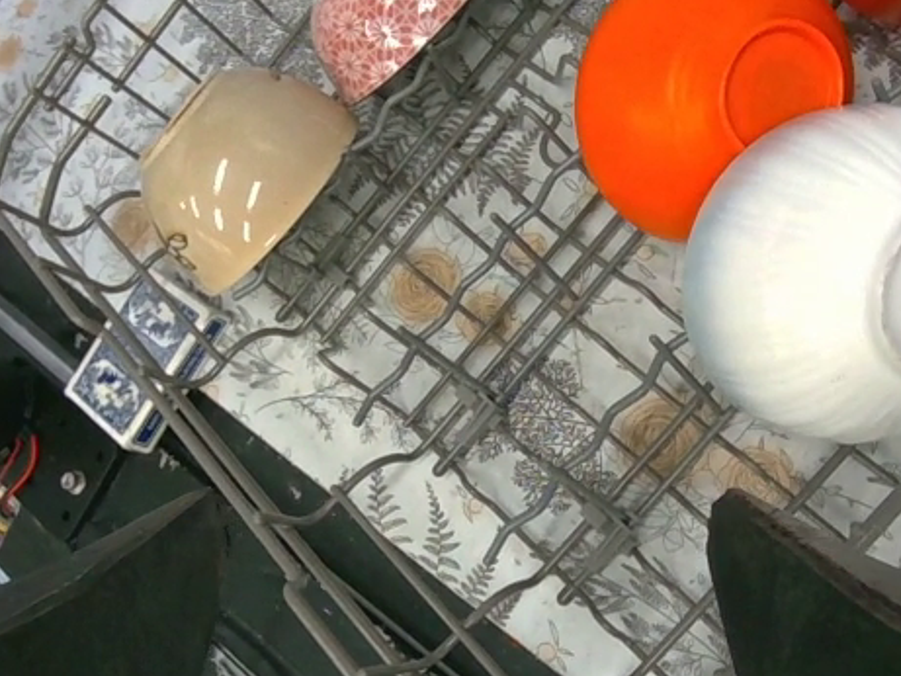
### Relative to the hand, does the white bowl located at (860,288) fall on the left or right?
Right.

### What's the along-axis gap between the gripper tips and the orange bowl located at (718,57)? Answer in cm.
19.2 cm.

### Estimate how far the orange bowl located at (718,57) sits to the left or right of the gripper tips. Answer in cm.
Right 8.5 cm.

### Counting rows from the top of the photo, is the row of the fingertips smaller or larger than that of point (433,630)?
Smaller.

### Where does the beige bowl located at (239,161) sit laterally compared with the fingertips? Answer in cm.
Left 10.0 cm.

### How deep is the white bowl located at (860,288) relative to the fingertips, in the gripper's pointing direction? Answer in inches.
4.0 in.

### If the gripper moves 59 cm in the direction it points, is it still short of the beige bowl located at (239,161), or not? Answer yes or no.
No.

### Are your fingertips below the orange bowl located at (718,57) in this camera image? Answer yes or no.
Yes.

